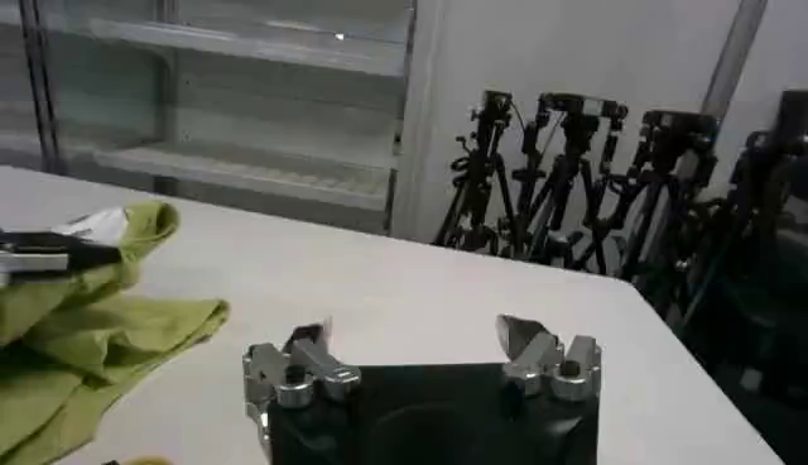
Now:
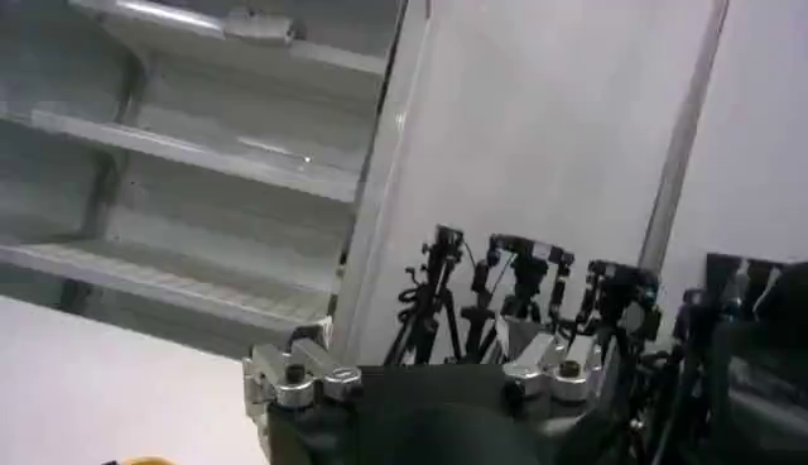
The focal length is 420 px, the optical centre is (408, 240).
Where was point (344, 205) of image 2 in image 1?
[391, 80]
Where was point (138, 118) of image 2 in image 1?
[178, 13]
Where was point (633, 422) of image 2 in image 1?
[678, 263]
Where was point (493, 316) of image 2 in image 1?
[543, 176]
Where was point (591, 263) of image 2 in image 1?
[646, 115]
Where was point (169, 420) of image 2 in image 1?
[289, 269]
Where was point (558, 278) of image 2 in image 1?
[610, 133]
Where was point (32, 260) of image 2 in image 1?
[129, 164]
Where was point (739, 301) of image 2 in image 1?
[804, 140]
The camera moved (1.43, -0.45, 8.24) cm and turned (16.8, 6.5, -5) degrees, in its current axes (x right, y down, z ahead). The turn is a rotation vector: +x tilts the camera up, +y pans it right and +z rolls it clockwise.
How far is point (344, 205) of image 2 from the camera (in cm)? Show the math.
Match in image 1: (391, 80)
Lens distortion: small
With the camera's turn undone = (391, 80) rotated by (-16.8, -6.5, 5) degrees = (353, 207)
Shift in x = 353 - 344 = 9 px, too small to triangulate
Estimated depth ≈ 143.9 cm
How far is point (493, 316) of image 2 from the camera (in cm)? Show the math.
Match in image 1: (543, 176)
Lens distortion: small
With the camera's turn undone = (543, 176) rotated by (-16.8, -6.5, 5) degrees = (492, 310)
Shift in y = 310 - 316 = -6 px, too small to triangulate
Estimated depth ≈ 117.0 cm
